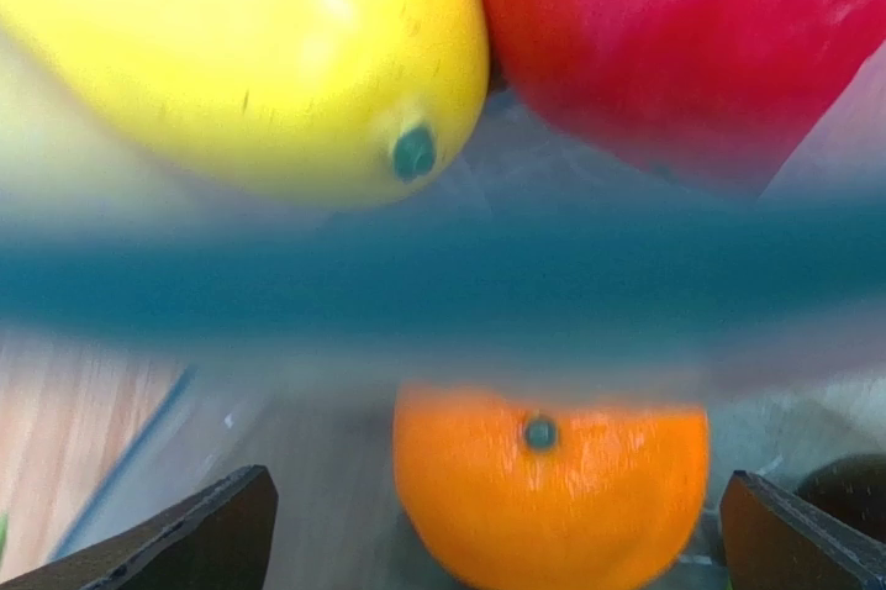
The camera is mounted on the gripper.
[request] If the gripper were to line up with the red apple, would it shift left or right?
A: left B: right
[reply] B: right
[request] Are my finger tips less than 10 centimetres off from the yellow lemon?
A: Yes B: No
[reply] A: Yes
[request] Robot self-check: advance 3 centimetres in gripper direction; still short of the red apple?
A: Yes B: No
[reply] B: No
